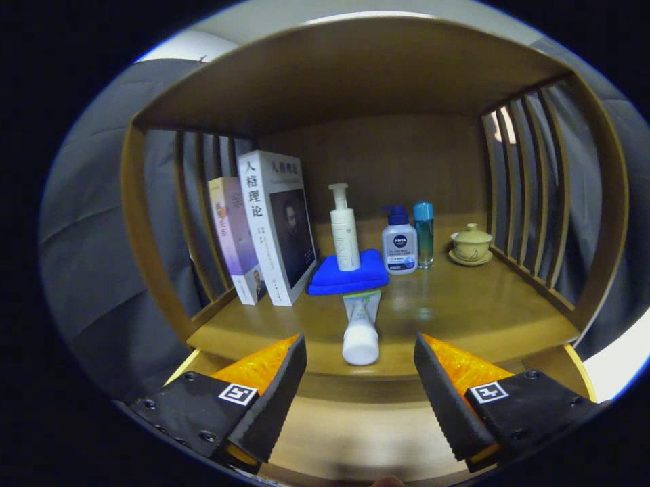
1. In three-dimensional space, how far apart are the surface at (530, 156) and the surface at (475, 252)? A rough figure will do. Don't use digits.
two hundred twenty-six millimetres
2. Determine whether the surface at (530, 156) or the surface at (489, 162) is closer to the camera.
the surface at (530, 156)
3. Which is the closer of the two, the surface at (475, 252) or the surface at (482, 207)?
the surface at (475, 252)
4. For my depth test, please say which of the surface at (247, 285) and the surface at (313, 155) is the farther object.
the surface at (313, 155)
